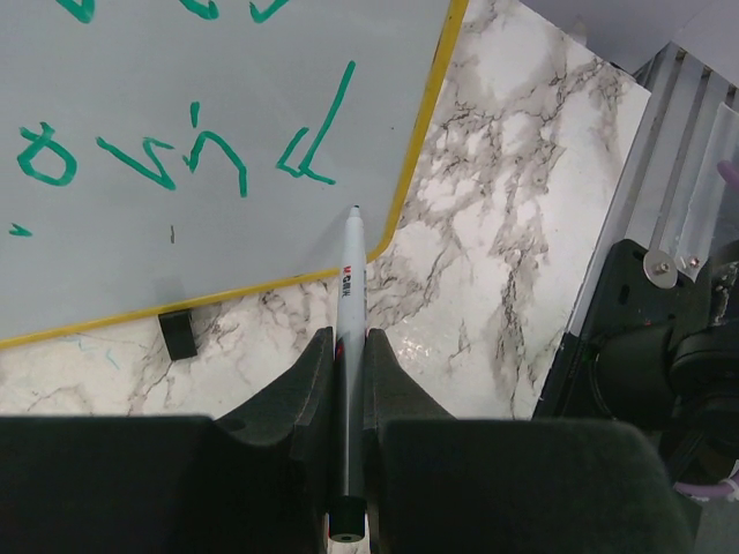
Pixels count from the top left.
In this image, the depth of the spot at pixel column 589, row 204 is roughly 0.338 m.
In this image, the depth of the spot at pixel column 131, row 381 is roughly 0.227 m.
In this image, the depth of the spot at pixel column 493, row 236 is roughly 0.308 m.
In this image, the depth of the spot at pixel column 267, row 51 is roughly 0.138 m.
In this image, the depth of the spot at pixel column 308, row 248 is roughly 0.225 m.
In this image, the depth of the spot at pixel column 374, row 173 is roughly 0.199 m.
